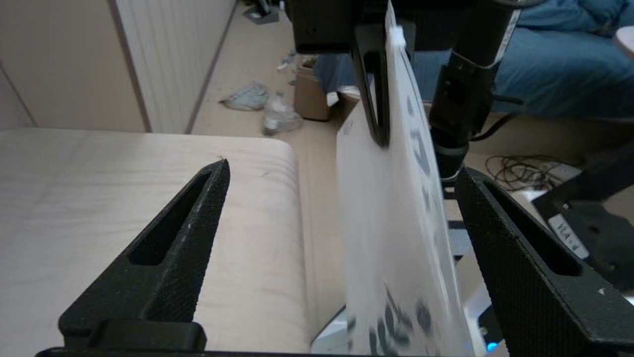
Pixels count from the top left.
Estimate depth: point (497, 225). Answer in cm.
around 9.3cm
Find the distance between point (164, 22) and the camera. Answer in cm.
around 111.3cm
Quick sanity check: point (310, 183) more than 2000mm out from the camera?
no
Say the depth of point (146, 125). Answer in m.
around 0.388m
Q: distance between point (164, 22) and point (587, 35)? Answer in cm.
around 177.7cm
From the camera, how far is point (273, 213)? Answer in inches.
around 13.0in
